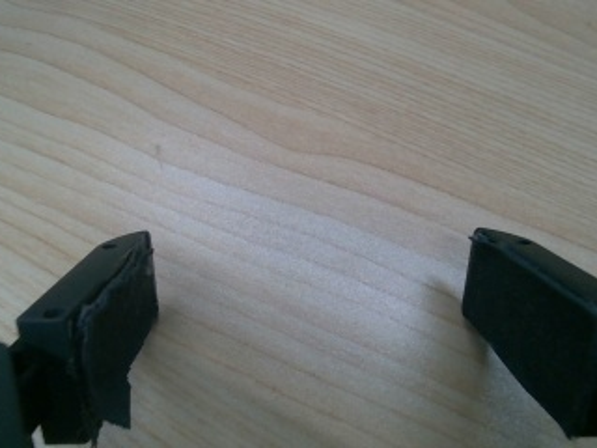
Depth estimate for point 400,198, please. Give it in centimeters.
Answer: roughly 12.3 cm
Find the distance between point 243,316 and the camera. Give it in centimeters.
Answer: roughly 10.4 cm
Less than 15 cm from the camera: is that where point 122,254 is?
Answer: yes
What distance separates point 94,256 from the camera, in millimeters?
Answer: roughly 75 mm
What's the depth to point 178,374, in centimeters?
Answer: roughly 9.6 cm
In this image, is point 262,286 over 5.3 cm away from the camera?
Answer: yes
